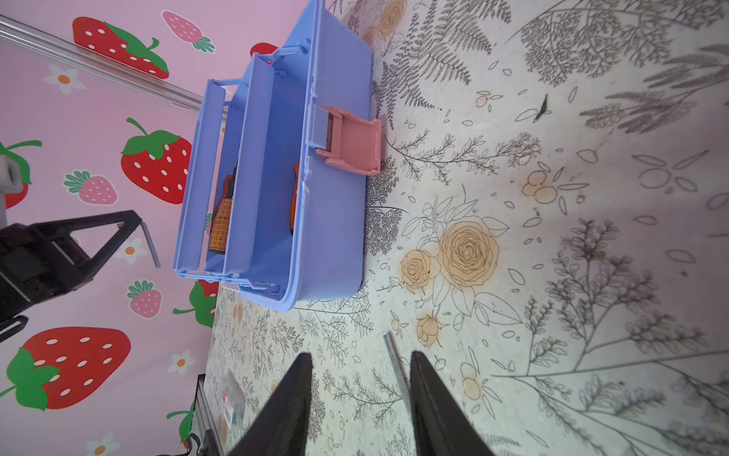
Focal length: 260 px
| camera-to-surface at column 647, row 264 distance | 0.101 m |
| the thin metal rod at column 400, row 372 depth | 0.184 m |
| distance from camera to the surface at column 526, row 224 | 0.136 m |
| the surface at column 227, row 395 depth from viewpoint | 0.445 m |
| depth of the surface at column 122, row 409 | 0.631 m |
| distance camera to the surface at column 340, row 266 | 0.212 m |
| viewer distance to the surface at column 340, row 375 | 0.239 m |
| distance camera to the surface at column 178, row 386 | 0.702 m |
